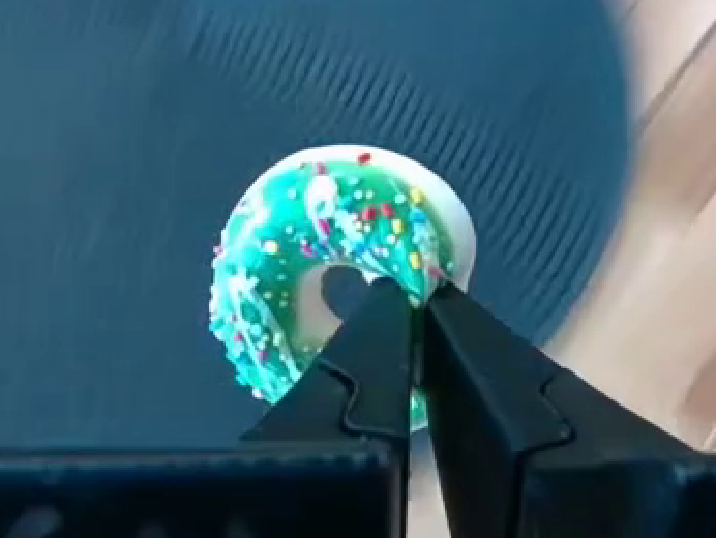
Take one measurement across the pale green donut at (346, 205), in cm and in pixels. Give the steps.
True span ≈ 5.0 cm
Edge pixels: (212, 321), (442, 182)
Span in pixels = √((442 - 212)² + (321 - 182)²) = 269 px
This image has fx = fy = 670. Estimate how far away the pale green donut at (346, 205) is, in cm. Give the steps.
Distance from the camera = focal length × true span / span in pixels = 670 × 5.0 / 269 = 12.5 cm
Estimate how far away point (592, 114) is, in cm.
27.5
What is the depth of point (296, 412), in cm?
6.4
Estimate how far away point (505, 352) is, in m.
0.08
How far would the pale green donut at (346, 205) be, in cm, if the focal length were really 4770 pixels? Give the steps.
Distance from the camera = focal length × true span / span in pixels = 4770 × 5.0 / 269 = 88.7 cm
